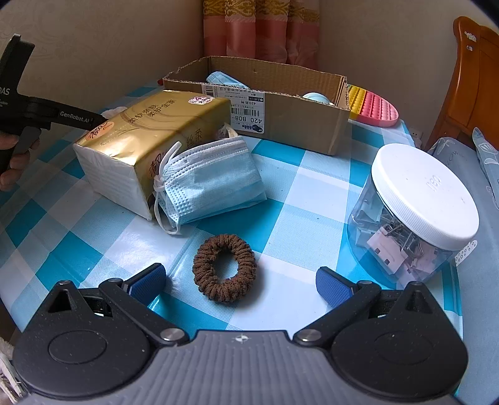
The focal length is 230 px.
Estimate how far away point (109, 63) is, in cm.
32.5
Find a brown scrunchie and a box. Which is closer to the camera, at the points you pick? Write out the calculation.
Brown scrunchie: at (234, 287), depth ≈ 13.3 cm
Box: at (293, 120), depth ≈ 23.6 cm
Comparison: 13.3 < 23.6
Closer: brown scrunchie
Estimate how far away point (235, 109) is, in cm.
24.9
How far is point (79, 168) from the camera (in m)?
0.235
